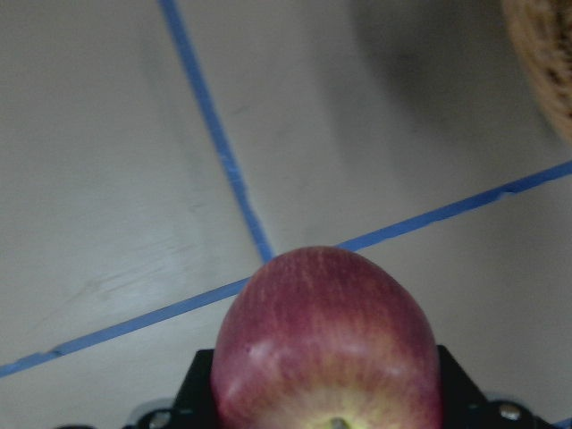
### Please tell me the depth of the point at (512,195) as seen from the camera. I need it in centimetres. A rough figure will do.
about 30 cm

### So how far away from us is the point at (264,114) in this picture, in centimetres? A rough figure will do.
about 27 cm

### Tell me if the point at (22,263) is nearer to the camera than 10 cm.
no

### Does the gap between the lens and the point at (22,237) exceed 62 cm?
no

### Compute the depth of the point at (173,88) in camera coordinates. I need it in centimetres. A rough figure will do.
about 27 cm

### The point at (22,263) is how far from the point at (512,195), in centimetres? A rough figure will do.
about 36 cm

